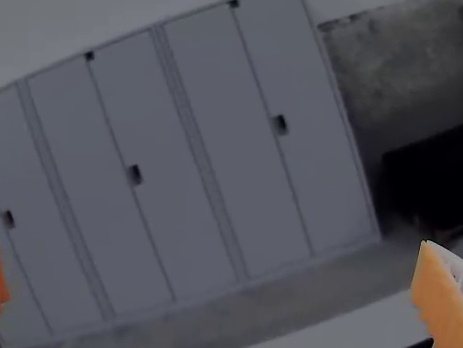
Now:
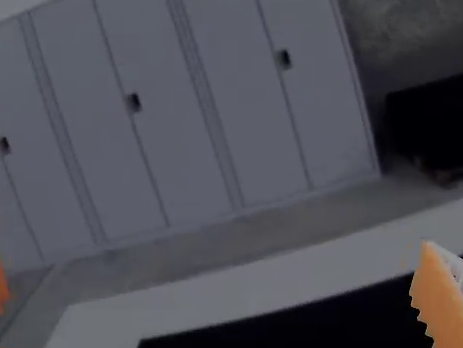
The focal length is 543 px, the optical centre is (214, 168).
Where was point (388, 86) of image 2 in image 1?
[385, 150]
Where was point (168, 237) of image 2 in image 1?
[174, 309]
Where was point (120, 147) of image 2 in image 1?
[124, 222]
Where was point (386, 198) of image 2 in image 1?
[387, 261]
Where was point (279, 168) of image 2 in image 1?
[281, 237]
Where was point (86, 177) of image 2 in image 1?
[91, 252]
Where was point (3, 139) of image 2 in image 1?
[7, 213]
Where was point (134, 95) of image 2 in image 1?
[135, 167]
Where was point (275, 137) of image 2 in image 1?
[276, 208]
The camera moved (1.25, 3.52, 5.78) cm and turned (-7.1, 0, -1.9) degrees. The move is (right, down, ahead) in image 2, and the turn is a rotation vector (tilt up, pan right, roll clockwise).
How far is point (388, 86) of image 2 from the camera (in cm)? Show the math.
In image 1: (385, 150)
Lens distortion: too large to triangulate
Depth: about 386.0 cm
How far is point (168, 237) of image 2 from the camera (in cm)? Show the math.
In image 1: (174, 309)
Lens distortion: small
Without the rotation = (174, 309) rotated by (7.1, 0, 1.9) degrees = (172, 238)
Disparity in x = 172 - 168 = 4 px, too small to triangulate
Depth: about 364.7 cm
